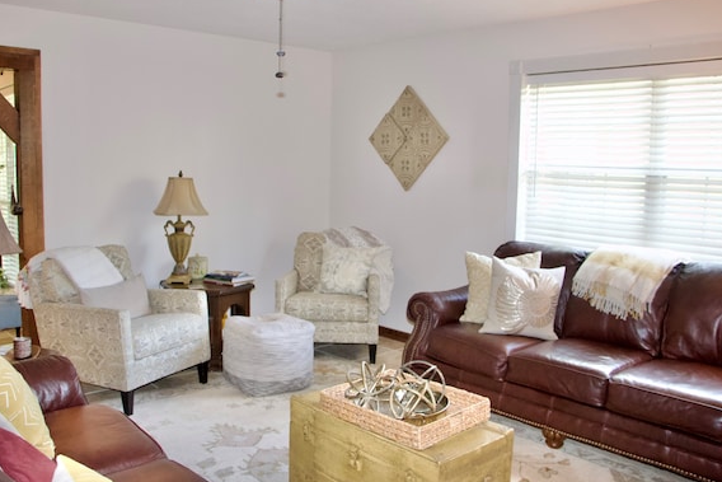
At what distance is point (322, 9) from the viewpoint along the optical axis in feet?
13.9

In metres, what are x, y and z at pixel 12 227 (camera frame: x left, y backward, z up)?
(3.23, -6.14, 0.13)

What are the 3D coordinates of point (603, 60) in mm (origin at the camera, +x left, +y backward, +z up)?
(-1527, -4274, 1139)

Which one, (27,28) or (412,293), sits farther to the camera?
(412,293)

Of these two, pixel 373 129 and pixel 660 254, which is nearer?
pixel 660 254

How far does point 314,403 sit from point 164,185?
112 inches

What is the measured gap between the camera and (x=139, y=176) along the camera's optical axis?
16.0 feet

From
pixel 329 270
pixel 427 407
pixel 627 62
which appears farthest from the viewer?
pixel 329 270

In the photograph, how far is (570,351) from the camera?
3535 mm

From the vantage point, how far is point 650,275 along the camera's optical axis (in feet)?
12.0

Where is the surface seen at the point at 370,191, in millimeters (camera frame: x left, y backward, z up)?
(-81, -5781, 426)

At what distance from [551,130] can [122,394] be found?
10.6ft

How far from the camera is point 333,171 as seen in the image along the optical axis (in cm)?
610

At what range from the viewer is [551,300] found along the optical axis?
12.7 feet

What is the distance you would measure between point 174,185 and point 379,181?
1806 millimetres

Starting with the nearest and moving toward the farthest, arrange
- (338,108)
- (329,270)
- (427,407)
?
1. (427,407)
2. (329,270)
3. (338,108)

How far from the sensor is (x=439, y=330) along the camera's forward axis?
3.98m

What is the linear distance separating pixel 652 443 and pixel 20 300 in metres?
3.63

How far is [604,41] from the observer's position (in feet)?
14.0

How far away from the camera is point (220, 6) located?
421 centimetres

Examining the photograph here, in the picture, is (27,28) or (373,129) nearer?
(27,28)

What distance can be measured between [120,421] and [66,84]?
2.81 metres

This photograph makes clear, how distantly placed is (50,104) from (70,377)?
2.39m
